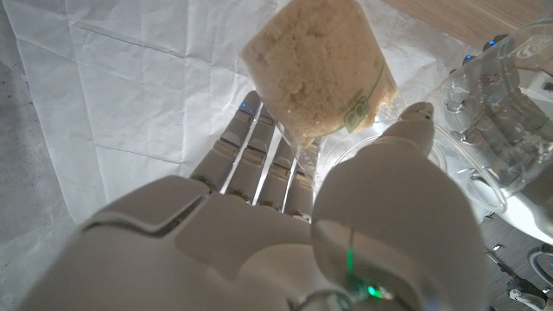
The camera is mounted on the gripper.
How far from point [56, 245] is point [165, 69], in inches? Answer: 33.2 inches
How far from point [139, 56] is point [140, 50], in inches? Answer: 0.6 inches
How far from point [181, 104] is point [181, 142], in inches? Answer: 4.6 inches
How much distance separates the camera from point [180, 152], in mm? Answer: 630 millimeters
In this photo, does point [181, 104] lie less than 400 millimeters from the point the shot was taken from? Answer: Nope
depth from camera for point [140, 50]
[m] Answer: 0.492 meters
